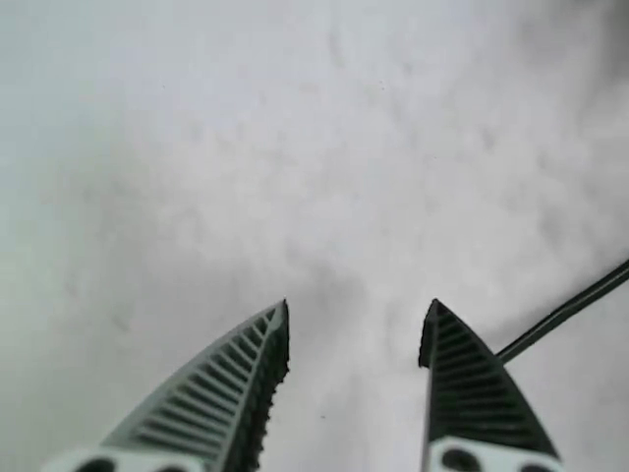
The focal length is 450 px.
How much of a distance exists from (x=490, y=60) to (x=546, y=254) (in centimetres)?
6.5

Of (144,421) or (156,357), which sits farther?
(156,357)

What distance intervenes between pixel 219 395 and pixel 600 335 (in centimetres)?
11.7

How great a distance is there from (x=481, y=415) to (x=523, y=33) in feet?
0.40

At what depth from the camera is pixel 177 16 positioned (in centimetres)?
16.7

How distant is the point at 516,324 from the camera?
142 millimetres

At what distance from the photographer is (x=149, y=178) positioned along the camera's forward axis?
0.17 m

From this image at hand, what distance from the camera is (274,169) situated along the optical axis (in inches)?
6.21

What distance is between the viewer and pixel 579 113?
142mm

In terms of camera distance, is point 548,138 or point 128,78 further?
point 128,78

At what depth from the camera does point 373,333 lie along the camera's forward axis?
0.15 meters

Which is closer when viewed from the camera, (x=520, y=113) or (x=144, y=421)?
(x=144, y=421)

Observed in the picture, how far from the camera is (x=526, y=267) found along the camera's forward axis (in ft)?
0.47

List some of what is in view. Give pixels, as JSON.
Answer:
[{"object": "black cable", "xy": [570, 310]}]

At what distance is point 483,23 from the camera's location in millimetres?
147

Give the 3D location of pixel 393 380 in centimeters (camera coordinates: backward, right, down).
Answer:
(-14.7, 2.9, 4.9)

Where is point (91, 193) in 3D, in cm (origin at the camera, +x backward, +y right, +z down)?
(-17.0, -8.0, -1.4)

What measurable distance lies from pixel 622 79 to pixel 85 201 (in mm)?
189
